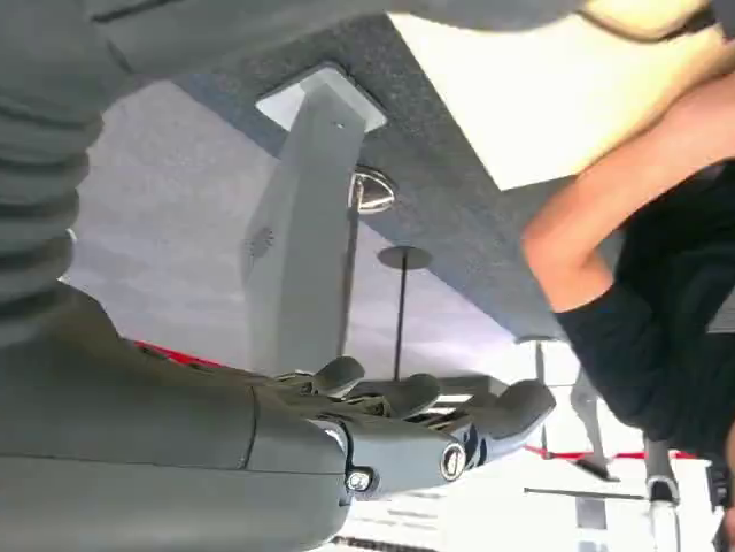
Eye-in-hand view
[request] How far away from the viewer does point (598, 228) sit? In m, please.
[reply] 0.55 m
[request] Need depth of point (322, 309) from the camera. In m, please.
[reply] 1.32 m
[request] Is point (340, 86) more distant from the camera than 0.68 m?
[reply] Yes
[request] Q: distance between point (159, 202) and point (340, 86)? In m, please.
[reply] 1.29 m
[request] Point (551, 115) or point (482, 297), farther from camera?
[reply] Point (482, 297)
